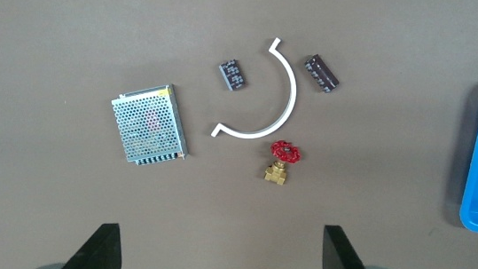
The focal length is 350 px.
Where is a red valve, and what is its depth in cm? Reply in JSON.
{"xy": [282, 149], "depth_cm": 58.0}
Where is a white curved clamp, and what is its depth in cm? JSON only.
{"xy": [274, 127], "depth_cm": 58.4}
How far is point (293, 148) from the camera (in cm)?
59.4
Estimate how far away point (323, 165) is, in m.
0.61
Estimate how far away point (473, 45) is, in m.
0.57
